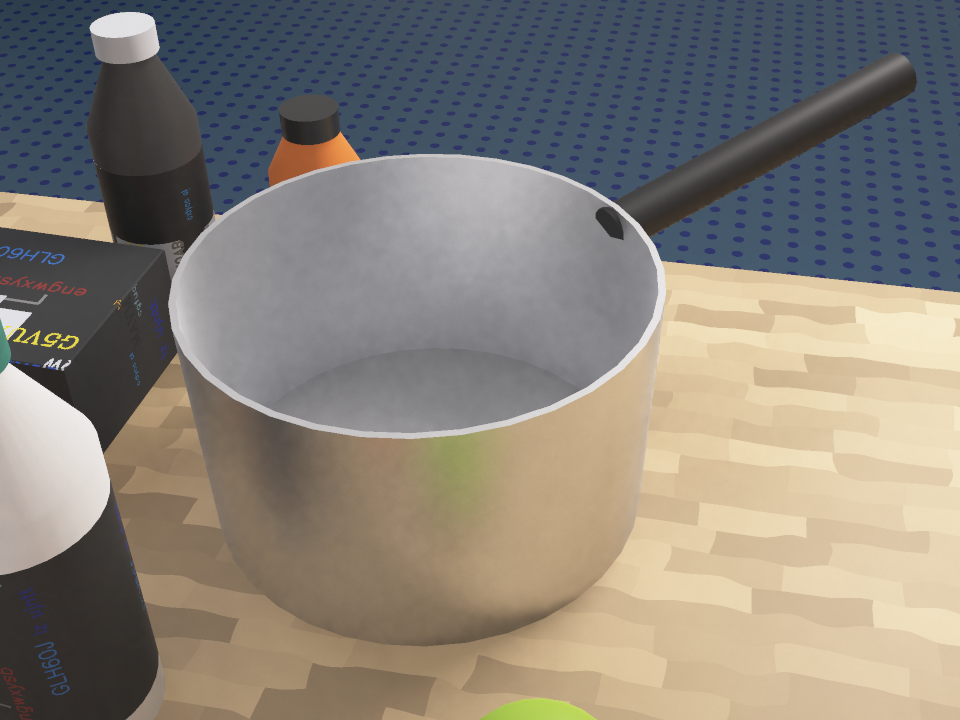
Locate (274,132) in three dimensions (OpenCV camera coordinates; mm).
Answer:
(-358, -397, 2138)

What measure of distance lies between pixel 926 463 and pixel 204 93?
75.30 inches

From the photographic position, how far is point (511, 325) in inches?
24.45

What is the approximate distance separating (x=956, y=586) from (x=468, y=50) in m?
2.016

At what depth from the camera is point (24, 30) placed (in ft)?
8.200

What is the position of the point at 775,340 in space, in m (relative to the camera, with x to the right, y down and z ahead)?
(0.156, -0.010, 0.648)

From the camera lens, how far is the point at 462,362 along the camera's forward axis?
2.070 feet

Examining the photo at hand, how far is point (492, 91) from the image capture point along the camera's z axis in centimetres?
225.0

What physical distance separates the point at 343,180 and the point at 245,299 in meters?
0.072

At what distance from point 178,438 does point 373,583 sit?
169 millimetres

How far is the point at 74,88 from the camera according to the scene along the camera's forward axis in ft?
7.500

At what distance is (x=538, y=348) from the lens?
2.035 feet

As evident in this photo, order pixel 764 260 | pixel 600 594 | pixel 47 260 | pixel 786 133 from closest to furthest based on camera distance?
pixel 600 594 < pixel 786 133 < pixel 47 260 < pixel 764 260

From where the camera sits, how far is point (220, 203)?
1953 millimetres

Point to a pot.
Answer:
(443, 346)

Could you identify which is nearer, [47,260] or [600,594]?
[600,594]

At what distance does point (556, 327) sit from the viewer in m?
0.605

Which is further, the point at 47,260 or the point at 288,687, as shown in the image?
the point at 47,260
